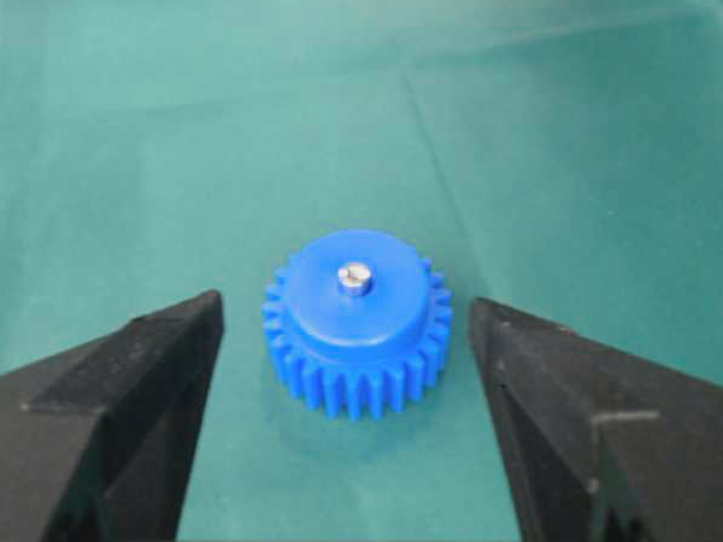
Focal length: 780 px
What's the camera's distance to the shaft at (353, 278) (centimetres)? Around 31.0 centimetres.
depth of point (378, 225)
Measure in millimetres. Estimated at 391 millimetres.
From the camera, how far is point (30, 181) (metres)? About 0.415 metres from the camera.
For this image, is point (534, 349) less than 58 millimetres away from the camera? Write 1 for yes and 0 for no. 0
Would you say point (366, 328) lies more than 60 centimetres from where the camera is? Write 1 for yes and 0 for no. 0
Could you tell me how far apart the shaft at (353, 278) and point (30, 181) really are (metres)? They're about 0.208 metres apart.
